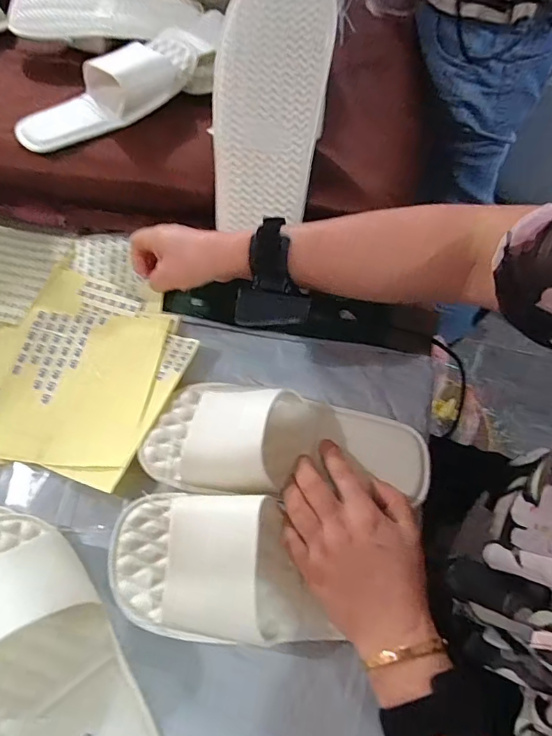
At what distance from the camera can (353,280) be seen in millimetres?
413

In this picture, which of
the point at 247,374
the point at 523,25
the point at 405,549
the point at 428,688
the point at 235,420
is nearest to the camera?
the point at 428,688

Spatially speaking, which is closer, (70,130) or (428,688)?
(428,688)

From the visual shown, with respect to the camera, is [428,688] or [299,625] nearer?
[428,688]

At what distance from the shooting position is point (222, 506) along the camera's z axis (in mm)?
373

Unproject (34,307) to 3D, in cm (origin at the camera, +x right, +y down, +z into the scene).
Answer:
(-27.8, -7.1, 52.3)

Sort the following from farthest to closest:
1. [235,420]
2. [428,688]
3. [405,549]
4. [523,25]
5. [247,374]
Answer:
[523,25] > [247,374] > [235,420] > [405,549] > [428,688]

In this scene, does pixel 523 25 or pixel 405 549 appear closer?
pixel 405 549

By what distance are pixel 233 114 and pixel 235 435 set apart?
12.28 inches

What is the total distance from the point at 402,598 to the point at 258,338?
27.6 cm

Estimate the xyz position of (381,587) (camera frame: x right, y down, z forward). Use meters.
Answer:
(0.075, 0.155, 0.342)

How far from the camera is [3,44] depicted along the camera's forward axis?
631 mm

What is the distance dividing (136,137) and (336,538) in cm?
48.2

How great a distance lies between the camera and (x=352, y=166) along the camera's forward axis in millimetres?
484

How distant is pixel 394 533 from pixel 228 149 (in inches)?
15.05

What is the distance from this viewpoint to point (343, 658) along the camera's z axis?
36.4cm

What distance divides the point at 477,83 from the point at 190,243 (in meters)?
0.47

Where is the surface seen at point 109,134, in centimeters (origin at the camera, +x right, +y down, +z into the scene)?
(-19.6, -27.4, 52.0)

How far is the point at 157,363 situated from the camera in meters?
0.48

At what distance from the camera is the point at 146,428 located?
1.428 feet

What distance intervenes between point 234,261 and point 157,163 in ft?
0.60

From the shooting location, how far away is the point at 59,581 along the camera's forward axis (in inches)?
13.60

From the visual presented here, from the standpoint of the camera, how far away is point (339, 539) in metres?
0.36
